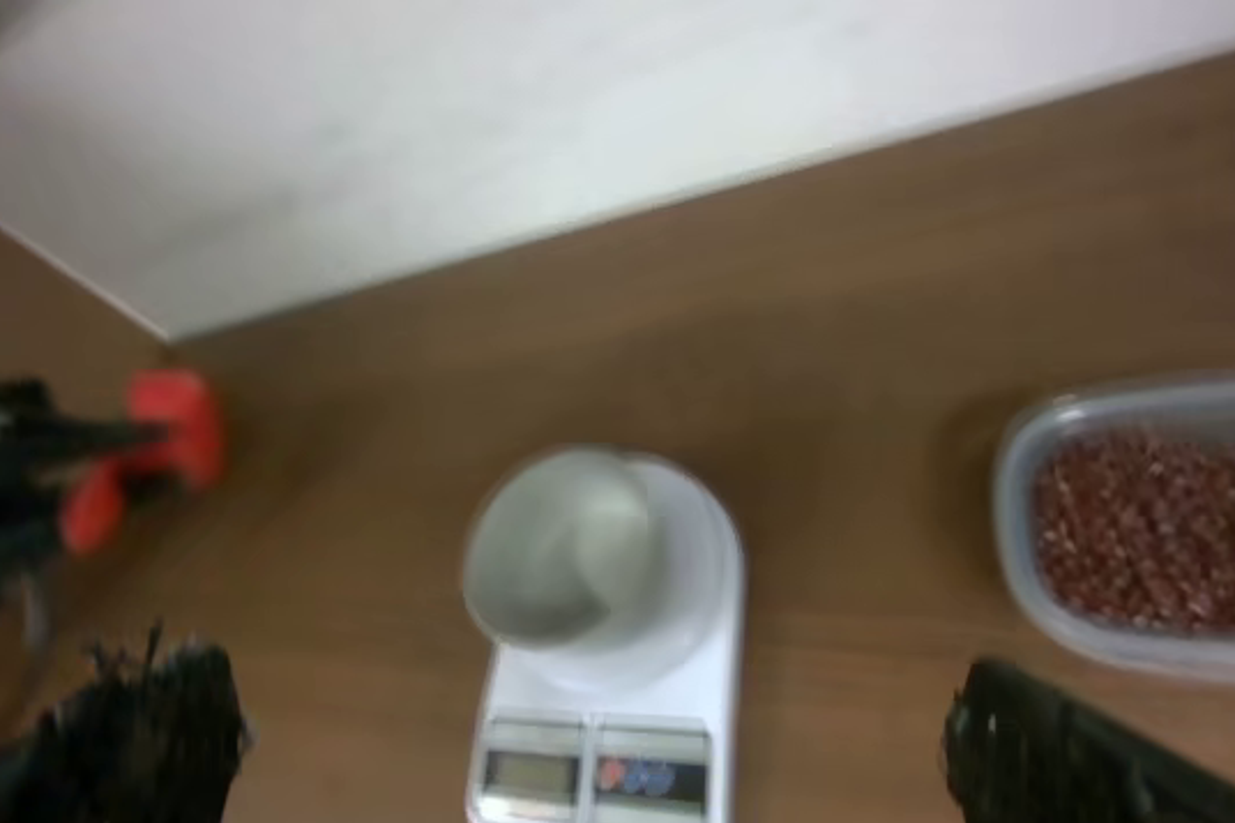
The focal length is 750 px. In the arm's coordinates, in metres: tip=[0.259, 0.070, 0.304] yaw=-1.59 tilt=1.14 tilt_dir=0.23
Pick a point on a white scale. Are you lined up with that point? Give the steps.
White scale: at (602, 748)
Going straight down, the gripper lands: below the image
Error right in the image ≈ -0.156 m
Error up in the image ≈ 0.069 m
Image right, in the arm's axes = (cos(yaw), sin(yaw)) = (cos(-1.59), sin(-1.59)) = (-0.019, -1.000)
Image up, in the arm's axes = (-sin(yaw), cos(yaw)) = (1.000, -0.019)
Move = error right · image right + error up · image up = -0.156 · (-0.019, -1.000) + 0.069 · (1.000, -0.019) = (0.072, 0.155) m
Target = tip + move = (0.259, 0.070) + (0.072, 0.155) = (0.331, 0.225) m
Distance to move = √(0.072² + 0.155²) = 0.171 m
Lined up (within 0.02 m)? 0.171 ≥ 0.02, so no
